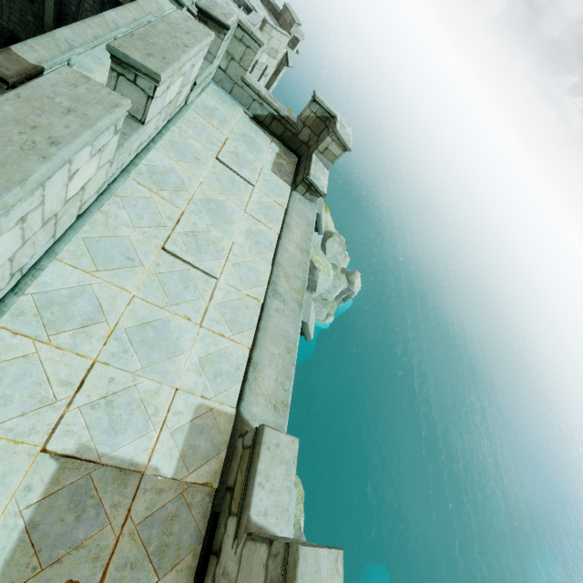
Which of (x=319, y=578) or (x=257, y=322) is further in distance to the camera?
(x=257, y=322)

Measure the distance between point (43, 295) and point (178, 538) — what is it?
2833 millimetres

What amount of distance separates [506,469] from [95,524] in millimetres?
92723

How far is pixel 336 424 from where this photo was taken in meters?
47.7

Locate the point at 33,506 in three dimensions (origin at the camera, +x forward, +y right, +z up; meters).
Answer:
(2.42, -2.15, -1.78)

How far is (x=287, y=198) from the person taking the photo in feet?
22.0

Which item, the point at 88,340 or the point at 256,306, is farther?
the point at 256,306

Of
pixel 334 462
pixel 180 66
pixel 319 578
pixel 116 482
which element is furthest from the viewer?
pixel 334 462

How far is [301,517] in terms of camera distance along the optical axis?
22.4 m

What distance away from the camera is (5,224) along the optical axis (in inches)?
83.3

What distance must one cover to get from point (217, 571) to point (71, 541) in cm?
131

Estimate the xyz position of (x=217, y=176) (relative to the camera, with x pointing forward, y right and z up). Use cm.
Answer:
(557, -142, 220)

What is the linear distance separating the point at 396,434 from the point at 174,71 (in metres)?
57.2

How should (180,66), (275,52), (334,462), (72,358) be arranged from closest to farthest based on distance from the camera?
(72,358) < (180,66) < (275,52) < (334,462)

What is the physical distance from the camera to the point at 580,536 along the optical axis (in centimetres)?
7494

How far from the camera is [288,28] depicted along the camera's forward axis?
83.9 ft

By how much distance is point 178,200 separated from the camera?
470 cm

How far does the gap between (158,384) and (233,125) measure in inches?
230

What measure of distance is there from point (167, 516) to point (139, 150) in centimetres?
487

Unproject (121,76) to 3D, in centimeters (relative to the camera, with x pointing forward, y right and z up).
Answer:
(367, -214, 271)

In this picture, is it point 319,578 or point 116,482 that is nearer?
point 319,578

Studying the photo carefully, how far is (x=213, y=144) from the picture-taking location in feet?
19.3

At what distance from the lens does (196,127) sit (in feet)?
19.0
